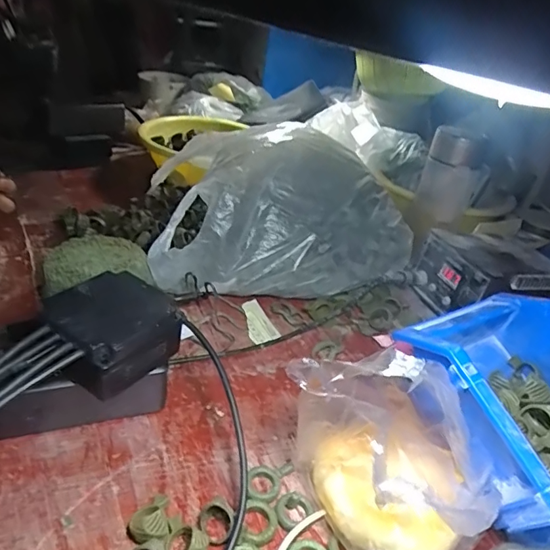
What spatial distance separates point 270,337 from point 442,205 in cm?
29.5

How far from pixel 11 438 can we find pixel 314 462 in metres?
0.225

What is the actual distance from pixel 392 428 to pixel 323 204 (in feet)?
0.969

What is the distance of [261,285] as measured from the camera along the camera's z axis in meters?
0.531

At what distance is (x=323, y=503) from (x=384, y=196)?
39.5 cm

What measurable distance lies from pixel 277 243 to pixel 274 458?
0.233 meters

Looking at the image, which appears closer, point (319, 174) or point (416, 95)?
point (319, 174)

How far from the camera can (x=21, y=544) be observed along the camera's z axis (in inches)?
11.58

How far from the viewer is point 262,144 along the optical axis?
533mm

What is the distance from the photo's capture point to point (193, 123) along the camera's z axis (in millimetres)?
875

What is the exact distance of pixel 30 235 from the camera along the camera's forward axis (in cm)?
59.1

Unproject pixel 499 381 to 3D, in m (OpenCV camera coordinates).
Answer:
(0.187, 0.089, 0.392)

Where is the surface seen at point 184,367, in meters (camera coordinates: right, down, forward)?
(-0.086, 0.088, 0.445)

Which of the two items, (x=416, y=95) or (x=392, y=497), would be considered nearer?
(x=392, y=497)

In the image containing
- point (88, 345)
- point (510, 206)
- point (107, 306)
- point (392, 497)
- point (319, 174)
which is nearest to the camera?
point (392, 497)

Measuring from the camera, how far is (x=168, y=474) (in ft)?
1.143

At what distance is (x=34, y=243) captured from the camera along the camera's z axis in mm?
585

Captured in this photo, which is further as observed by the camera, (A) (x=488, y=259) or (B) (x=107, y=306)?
(A) (x=488, y=259)

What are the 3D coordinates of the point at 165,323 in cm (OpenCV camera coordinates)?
(-8.0, 3.5, 34.3)

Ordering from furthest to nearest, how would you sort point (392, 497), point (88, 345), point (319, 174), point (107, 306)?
point (319, 174) > point (107, 306) > point (88, 345) > point (392, 497)

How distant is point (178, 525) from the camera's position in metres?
0.309

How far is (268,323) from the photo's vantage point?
0.519 metres

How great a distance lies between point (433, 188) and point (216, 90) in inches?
25.02
